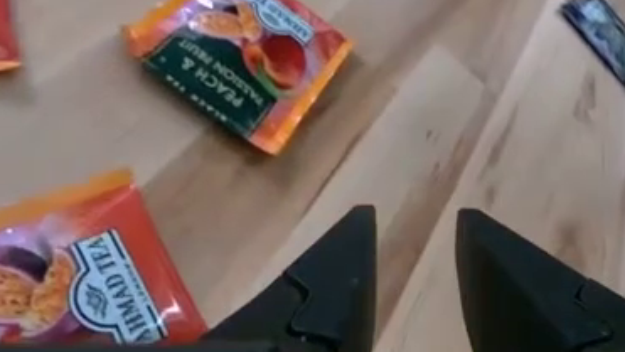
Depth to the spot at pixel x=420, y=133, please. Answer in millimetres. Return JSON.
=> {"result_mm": 234}
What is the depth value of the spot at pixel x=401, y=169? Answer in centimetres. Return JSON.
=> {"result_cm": 22.0}
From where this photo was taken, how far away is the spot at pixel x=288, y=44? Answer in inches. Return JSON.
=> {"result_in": 8.4}
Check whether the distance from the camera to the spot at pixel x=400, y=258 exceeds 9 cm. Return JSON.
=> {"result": true}
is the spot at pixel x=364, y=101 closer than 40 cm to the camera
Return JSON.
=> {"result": true}
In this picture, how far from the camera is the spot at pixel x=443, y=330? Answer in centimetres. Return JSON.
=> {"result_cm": 19.4}
